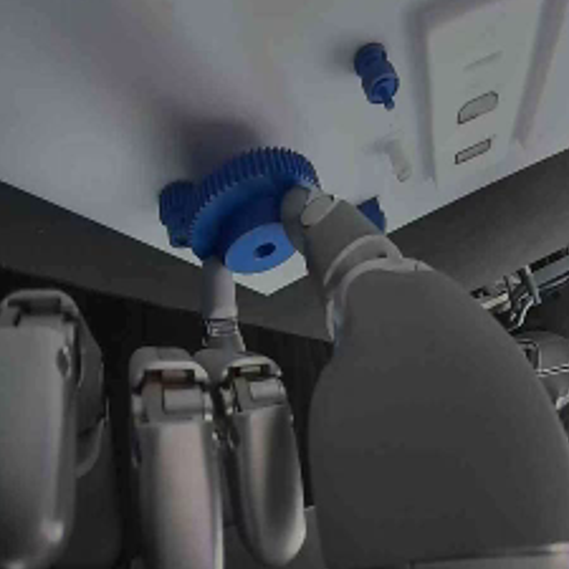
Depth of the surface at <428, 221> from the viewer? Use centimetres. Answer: 27.5 centimetres.
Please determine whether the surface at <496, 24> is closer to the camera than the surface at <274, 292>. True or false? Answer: True.
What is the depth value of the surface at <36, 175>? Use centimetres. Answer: 11.3 centimetres.
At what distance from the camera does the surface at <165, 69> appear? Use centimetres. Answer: 10.3 centimetres.
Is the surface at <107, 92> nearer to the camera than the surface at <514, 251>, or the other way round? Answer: The surface at <107, 92>.
